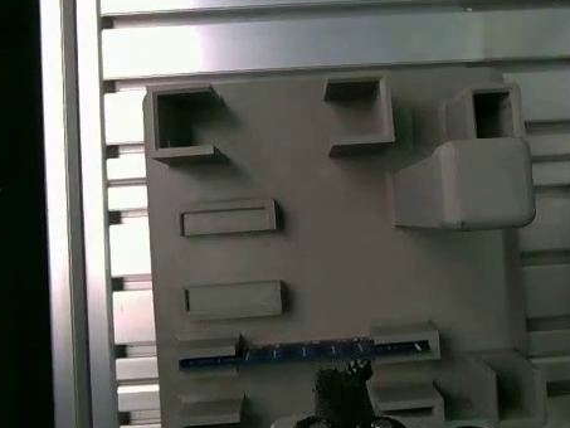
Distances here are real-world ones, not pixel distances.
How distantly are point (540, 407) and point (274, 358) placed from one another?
14.0 centimetres

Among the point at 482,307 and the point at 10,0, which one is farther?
the point at 10,0

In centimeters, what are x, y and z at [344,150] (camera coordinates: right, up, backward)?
(3.3, 3.5, -27.4)

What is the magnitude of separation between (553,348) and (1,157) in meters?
1.135

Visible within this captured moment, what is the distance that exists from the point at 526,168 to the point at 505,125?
0.397 feet

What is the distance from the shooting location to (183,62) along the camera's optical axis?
0.302 m

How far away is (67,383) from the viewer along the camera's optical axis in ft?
0.992

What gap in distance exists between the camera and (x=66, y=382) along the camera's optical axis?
0.302 meters

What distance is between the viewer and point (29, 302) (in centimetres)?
109.4

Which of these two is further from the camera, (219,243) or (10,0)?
(10,0)

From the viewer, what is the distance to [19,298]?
43.10 inches

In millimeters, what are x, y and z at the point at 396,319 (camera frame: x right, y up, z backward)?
(66, -61, -291)

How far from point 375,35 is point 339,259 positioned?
0.451 ft

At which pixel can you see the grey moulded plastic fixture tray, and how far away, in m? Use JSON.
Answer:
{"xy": [324, 263], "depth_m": 0.292}

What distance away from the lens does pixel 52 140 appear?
303 millimetres

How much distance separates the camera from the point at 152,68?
0.303 meters

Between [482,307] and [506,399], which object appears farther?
[482,307]

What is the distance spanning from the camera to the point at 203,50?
0.301 metres

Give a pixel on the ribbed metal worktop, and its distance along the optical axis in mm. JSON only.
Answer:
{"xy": [350, 27], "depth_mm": 299}
